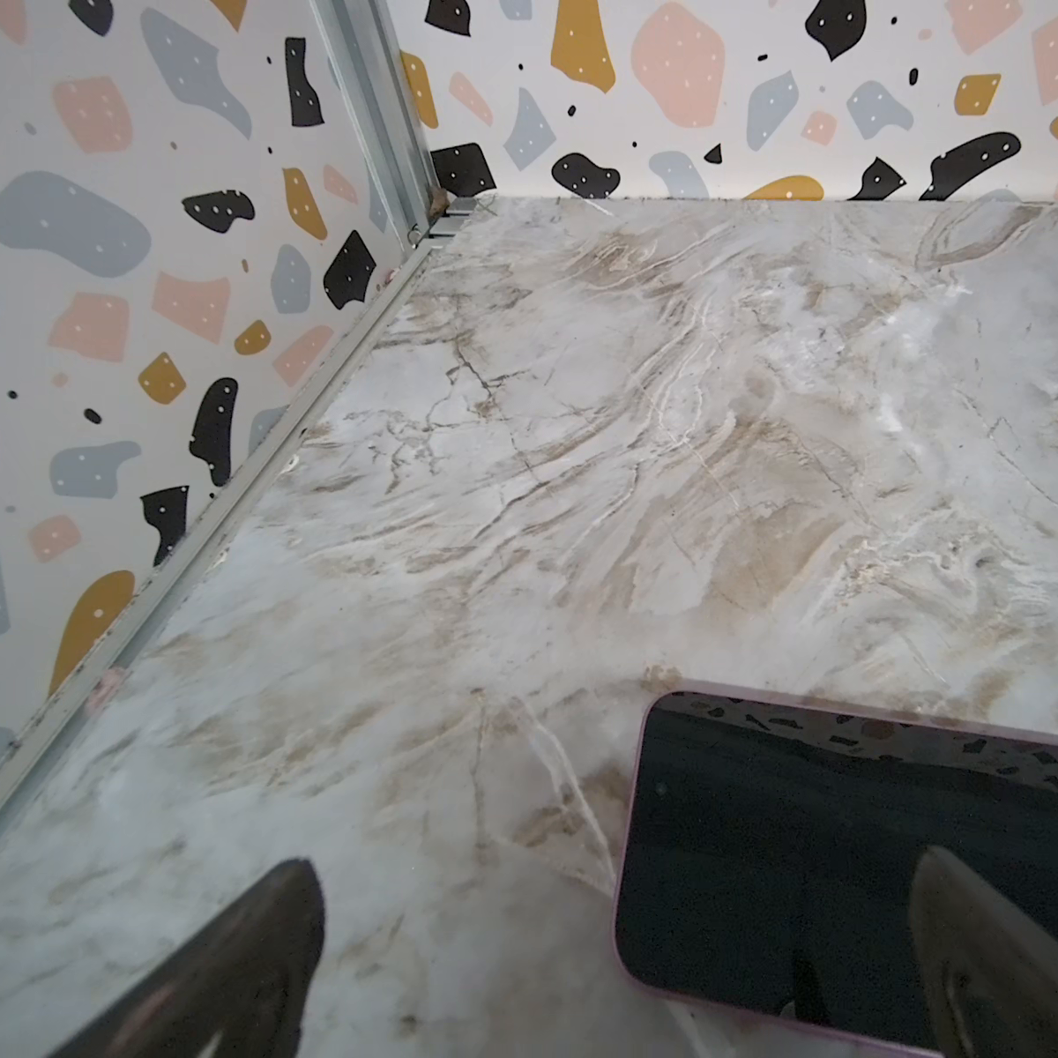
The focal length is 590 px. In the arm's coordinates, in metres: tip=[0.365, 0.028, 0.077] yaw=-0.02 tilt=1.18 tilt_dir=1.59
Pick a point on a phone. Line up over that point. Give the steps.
Phone: at (812, 890)
Where the gripper would land: (638, 954)
Error right in the image ≈ 0.043 m
Error up in the image ≈ 0.012 m
Image right, in the arm's axes = (cos(yaw), sin(yaw)) = (cos(-0.02), sin(-0.02)) = (1.000, -0.020)
Image up, in the arm's axes = (-sin(yaw), cos(yaw)) = (0.020, 1.000)
Move = error right × image right + error up × image up = 0.043 × (1.000, -0.020) + 0.012 × (0.020, 1.000) = (0.043, 0.011) m
New position = tip + move = (0.365, 0.028) + (0.043, 0.011) = (0.408, 0.039) m
Distance to move = √(0.043² + 0.011²) = 0.044 m
Lined up to begin with (within 0.02 m)? 0.044 ≥ 0.02, so no
